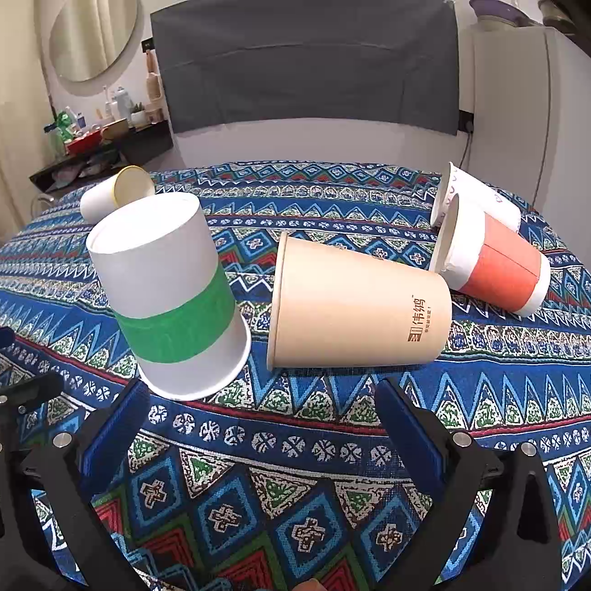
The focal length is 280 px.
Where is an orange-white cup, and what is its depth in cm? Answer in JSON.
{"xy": [482, 259], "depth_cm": 13.5}
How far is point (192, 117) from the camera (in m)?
0.940
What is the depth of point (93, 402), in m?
0.146
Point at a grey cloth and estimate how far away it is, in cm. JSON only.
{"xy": [331, 66], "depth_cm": 69.5}
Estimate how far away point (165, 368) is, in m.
0.132
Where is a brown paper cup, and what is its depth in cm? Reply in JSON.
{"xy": [373, 313], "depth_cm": 11.2}
